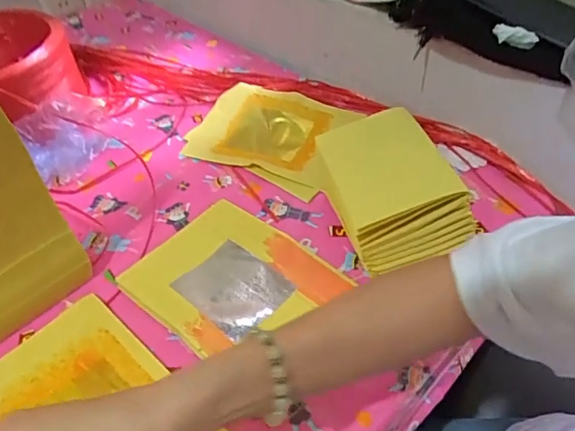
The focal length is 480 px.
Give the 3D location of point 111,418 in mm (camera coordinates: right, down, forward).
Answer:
(-86, 100, 237)

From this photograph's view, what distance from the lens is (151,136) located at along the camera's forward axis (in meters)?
0.730

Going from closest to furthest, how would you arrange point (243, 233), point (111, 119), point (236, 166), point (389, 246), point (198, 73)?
point (389, 246) → point (243, 233) → point (236, 166) → point (111, 119) → point (198, 73)

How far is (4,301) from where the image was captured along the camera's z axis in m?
0.517

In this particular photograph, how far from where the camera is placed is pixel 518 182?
587 millimetres

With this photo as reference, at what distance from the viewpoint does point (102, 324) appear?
489 millimetres

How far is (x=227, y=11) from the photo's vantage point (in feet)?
3.392

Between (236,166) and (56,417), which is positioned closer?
(56,417)

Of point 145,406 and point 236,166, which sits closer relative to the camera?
point 145,406

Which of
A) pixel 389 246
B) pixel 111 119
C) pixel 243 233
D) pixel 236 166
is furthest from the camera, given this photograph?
pixel 111 119

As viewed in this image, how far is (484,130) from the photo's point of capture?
1.994ft

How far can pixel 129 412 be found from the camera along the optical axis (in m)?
0.239

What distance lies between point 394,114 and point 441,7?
0.147 m

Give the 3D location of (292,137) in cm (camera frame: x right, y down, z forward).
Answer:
(0.6, -10.9, 67.3)

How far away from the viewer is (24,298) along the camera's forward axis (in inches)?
20.61

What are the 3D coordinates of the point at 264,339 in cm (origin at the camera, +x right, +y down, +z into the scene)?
(-1.3, 7.2, 27.9)

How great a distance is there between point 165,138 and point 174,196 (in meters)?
0.131

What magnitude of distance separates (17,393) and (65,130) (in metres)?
0.382

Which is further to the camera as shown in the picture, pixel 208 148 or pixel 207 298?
pixel 208 148

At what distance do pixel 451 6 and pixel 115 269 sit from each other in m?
0.494

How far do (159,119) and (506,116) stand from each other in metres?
0.498

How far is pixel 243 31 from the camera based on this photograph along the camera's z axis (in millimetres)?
1086

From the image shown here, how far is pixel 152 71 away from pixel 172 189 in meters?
0.309
